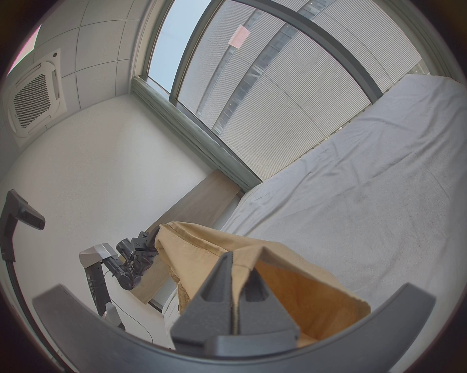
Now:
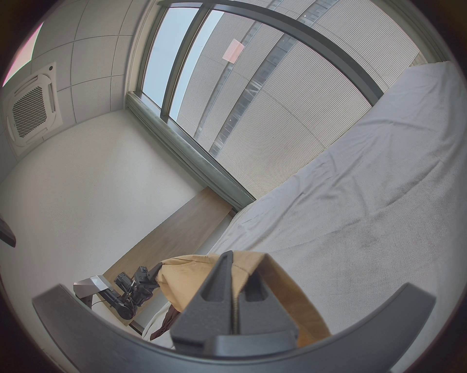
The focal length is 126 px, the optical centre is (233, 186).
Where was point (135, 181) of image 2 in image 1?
[147, 163]
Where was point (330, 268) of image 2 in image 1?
[338, 216]
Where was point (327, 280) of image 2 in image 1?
[337, 222]
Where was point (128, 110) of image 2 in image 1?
[134, 95]
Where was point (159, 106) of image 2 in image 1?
[167, 90]
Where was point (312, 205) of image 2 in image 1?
[319, 180]
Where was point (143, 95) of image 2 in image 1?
[149, 79]
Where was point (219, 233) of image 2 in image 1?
[228, 212]
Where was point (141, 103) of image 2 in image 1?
[149, 87]
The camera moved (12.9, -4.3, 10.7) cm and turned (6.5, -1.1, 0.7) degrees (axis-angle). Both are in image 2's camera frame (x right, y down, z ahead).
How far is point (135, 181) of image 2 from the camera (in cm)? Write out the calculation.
Match in image 1: (147, 163)
Lens distortion: too large to triangulate
Depth: about 113.2 cm
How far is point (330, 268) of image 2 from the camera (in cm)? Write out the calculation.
Match in image 1: (338, 216)
Lens distortion: too large to triangulate
Depth: about 18.1 cm
